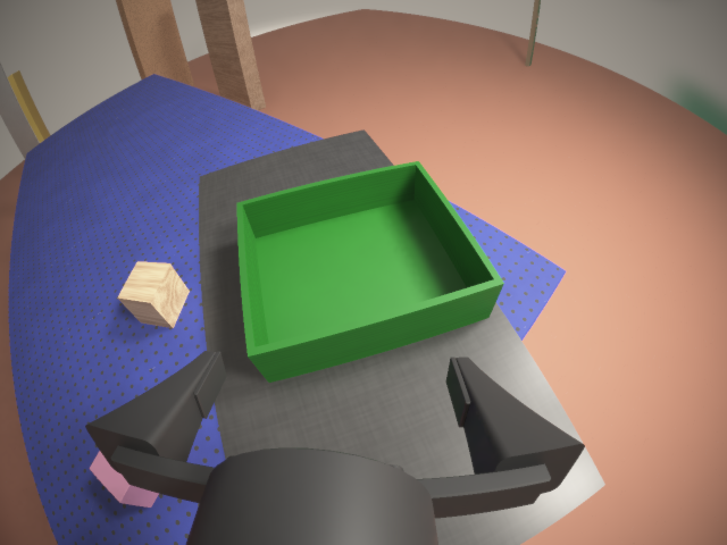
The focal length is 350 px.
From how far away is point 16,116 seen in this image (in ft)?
3.455

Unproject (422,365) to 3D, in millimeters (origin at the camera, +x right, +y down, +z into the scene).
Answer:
(56, 89, 320)

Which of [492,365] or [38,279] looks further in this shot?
[38,279]

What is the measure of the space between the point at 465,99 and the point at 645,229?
140.5cm

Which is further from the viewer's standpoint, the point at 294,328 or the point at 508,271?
the point at 508,271

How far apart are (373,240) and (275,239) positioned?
0.410ft

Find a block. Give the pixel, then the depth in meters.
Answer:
(155, 294), 0.325 meters

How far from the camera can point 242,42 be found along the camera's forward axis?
5.571 ft

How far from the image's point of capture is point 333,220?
1.465 ft

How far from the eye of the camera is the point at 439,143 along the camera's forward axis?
167.5cm

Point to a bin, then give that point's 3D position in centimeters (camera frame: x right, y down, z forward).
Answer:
(356,270), at (-0.8, -0.2, 39.3)

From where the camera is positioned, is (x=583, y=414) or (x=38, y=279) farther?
(x=583, y=414)

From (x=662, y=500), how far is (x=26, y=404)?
1453 mm

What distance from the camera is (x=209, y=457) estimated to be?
269 mm

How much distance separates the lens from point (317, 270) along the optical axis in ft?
1.298

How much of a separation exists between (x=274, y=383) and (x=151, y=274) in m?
0.188

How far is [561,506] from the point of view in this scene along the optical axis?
0.219 metres

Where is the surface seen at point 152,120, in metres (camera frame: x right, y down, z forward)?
(-0.581, -0.418, 0.769)

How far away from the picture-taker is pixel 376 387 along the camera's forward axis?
1.013 ft
